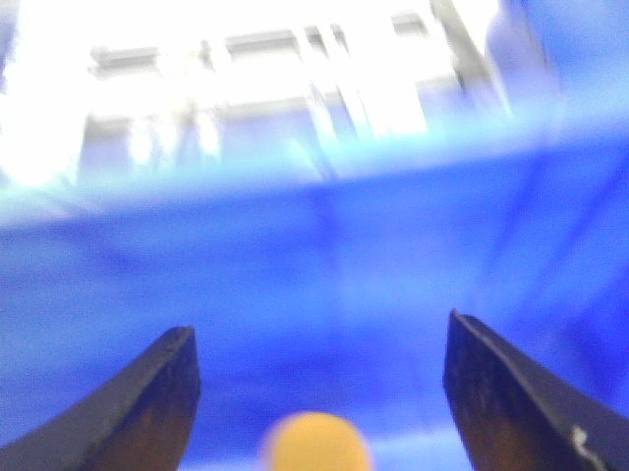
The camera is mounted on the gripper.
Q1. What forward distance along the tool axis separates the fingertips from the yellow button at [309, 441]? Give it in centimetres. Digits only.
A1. 4.6

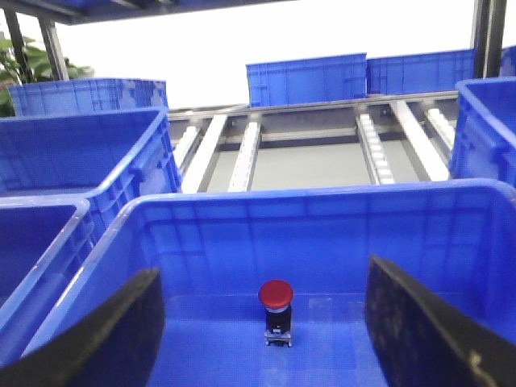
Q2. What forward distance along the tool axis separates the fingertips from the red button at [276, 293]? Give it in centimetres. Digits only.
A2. 26.0

